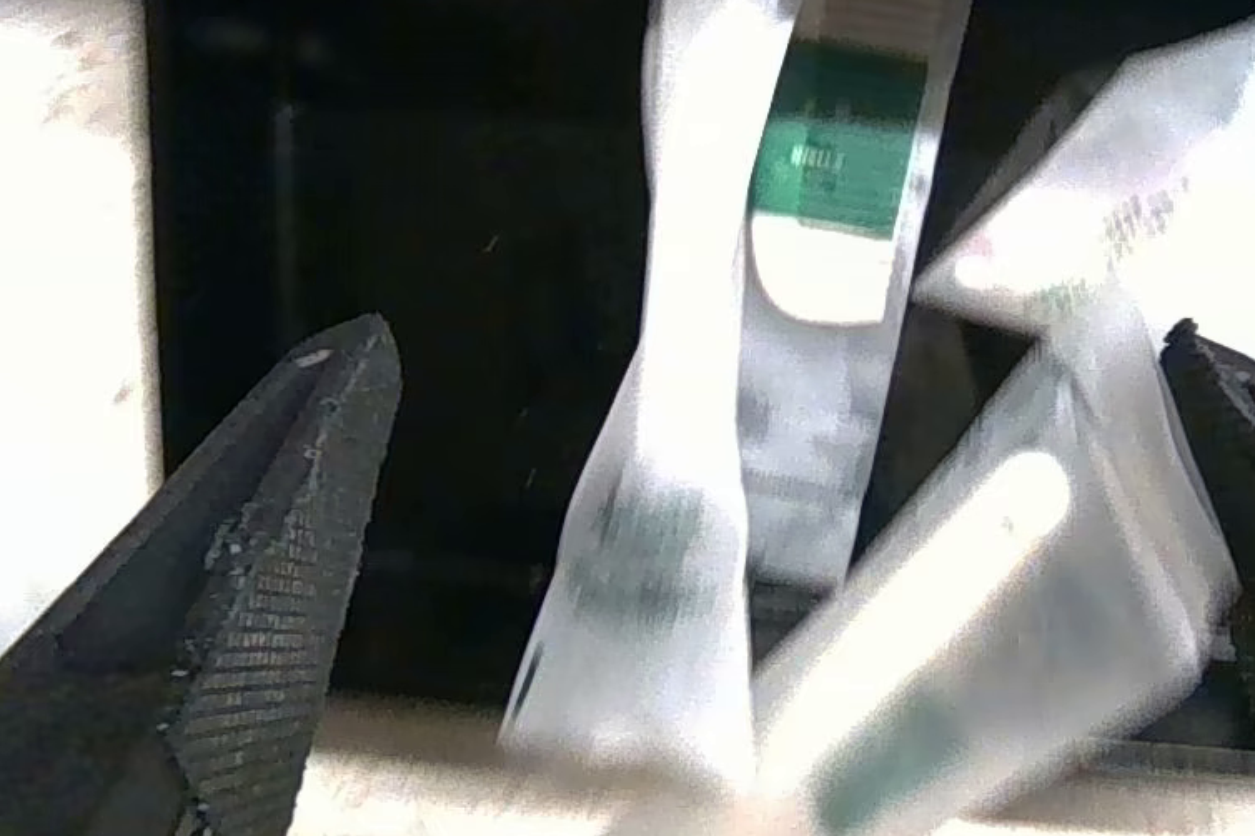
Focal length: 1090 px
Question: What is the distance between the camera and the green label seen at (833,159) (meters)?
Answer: Looks like 0.175 m.

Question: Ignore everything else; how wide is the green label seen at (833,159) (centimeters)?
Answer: Around 2.3 cm across.

